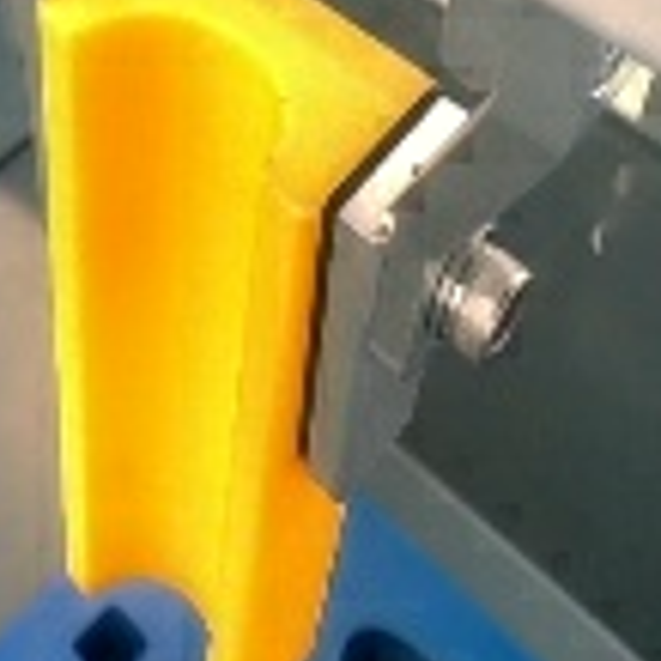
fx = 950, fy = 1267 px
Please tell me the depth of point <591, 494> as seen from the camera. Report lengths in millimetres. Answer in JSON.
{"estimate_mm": 419}
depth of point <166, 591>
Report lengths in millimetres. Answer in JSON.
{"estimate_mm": 360}
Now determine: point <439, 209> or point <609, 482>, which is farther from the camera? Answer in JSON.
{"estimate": "point <609, 482>"}
